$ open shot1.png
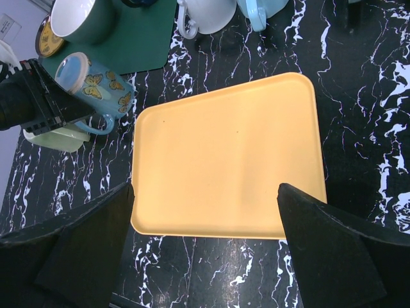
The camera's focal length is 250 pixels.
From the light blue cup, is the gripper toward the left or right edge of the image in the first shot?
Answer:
Right.
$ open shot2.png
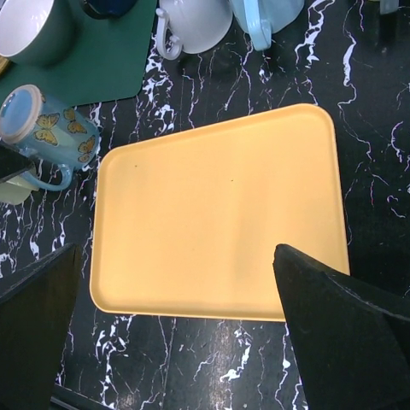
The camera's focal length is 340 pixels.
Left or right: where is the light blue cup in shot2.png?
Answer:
Left.
